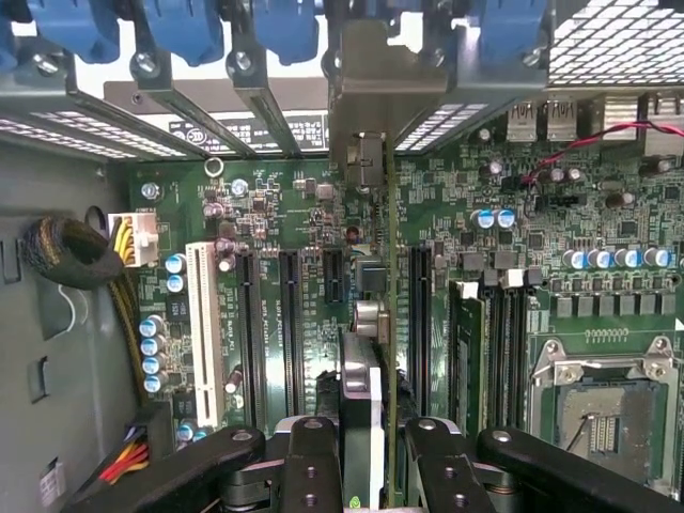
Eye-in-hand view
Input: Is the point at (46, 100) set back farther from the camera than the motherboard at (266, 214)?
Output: No
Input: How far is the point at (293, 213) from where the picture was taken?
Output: The depth is 19.9 cm.
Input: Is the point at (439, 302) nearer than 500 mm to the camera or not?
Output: Yes
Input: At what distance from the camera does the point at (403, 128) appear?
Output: Looks like 13.4 cm.
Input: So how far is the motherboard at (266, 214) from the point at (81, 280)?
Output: 8.3 cm
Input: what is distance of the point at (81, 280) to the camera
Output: Somewhere near 14.3 cm.
